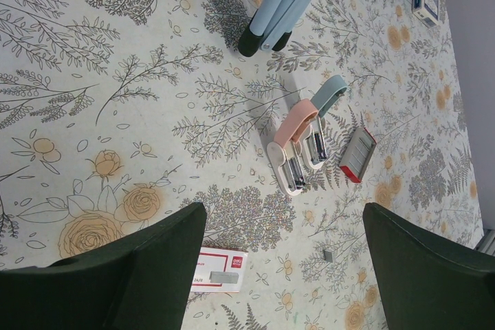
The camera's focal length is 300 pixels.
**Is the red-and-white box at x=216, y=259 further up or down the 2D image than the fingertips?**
Down.

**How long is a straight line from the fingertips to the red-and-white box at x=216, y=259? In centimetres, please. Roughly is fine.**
Approx. 14 centimeters.

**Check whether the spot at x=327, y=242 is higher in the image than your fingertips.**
No.

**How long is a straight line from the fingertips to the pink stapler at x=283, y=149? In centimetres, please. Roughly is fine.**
Approx. 15 centimeters.

